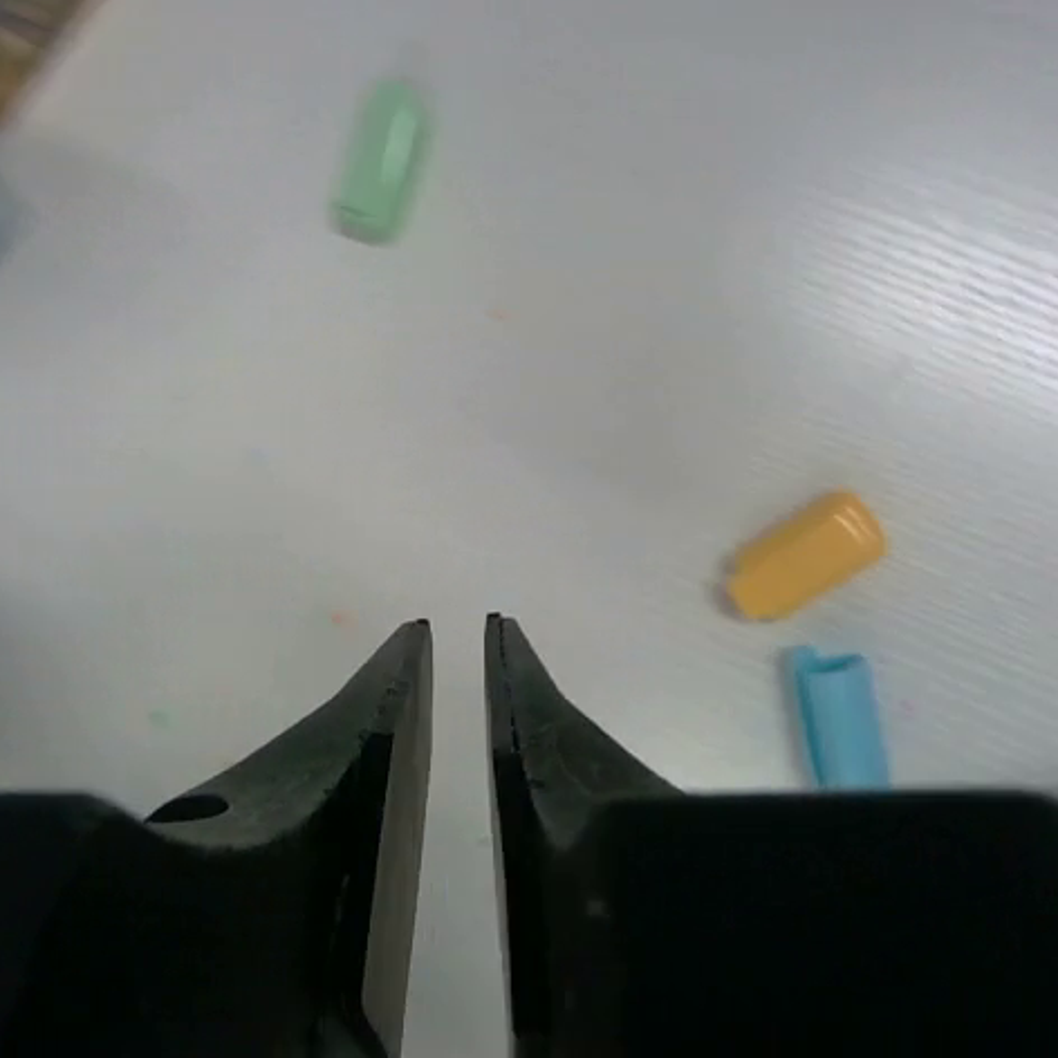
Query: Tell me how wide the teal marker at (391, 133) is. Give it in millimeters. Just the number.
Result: 23
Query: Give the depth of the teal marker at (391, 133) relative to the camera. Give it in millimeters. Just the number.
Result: 280
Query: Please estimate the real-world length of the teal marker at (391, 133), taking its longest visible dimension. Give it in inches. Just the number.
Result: 2.0
